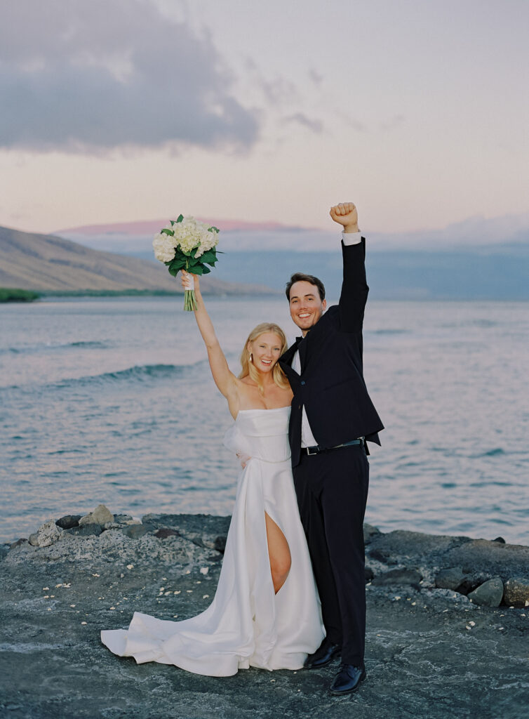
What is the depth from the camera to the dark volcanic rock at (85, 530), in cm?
718.0
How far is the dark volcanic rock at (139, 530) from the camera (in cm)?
723.8
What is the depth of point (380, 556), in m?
6.969
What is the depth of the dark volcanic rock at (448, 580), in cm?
606.2
